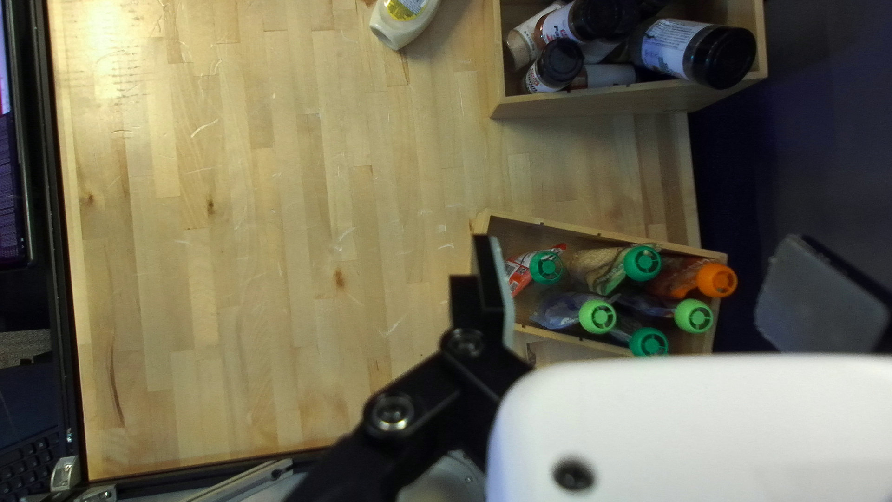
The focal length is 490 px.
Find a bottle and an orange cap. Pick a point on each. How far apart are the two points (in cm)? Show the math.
Bottle: at (701, 53), depth ~ 45.4 cm
Orange cap: at (717, 278), depth ~ 45.0 cm
Offset across the image ~ 21.0 cm
Depth offset = 45.4 - 45.0 = 0.4 cm
Total distance = sqrt(offset across the image**2 + depth offset**2) = sqrt(21.0**2 + 0.4**2) = 21.0 cm
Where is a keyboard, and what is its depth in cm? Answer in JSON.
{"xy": [29, 459], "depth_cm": 55.8}
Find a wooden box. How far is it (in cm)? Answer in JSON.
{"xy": [664, 96], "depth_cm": 55.7}
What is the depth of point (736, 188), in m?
0.76
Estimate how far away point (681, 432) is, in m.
0.07
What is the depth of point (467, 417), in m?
0.11
